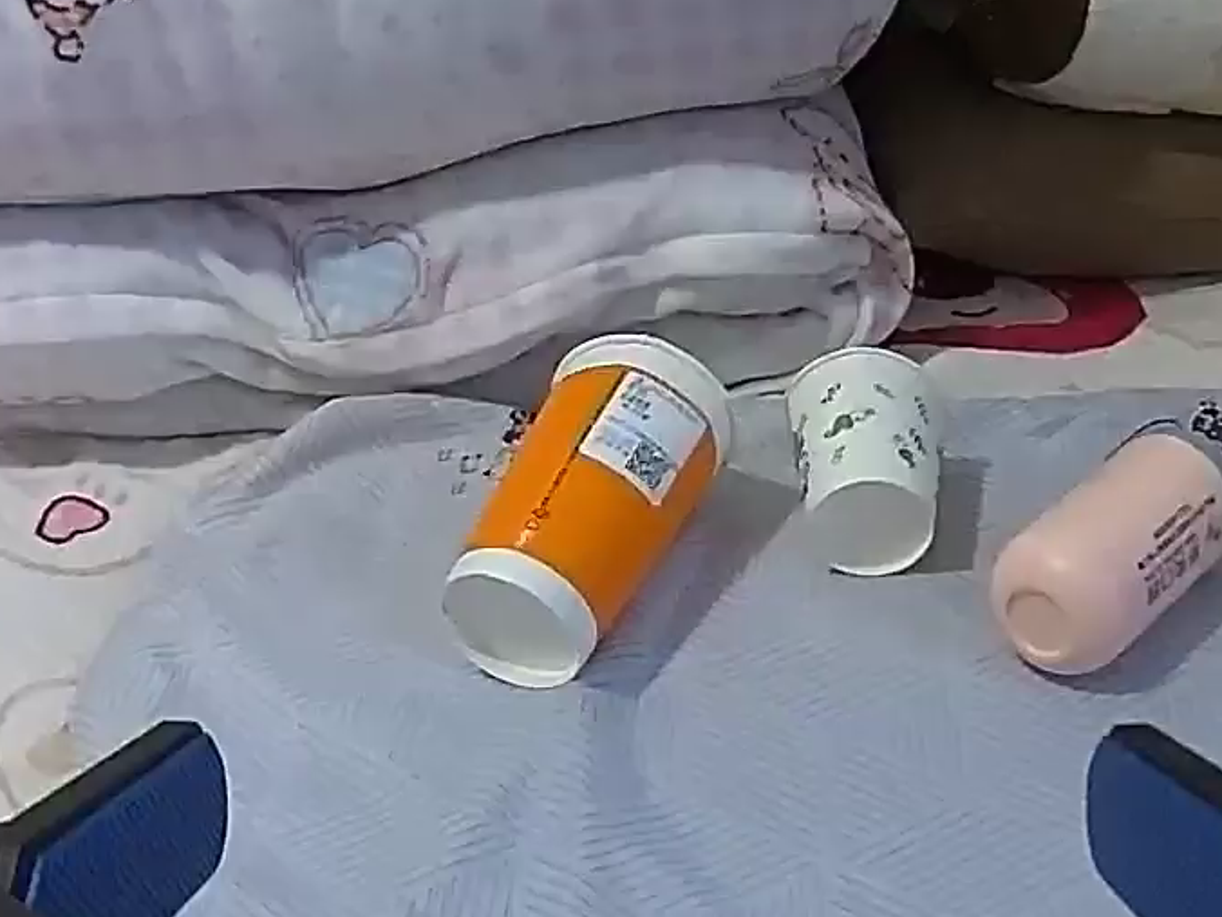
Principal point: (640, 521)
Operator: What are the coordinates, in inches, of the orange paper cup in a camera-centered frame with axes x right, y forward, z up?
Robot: [-0.2, 21.1, -0.2]
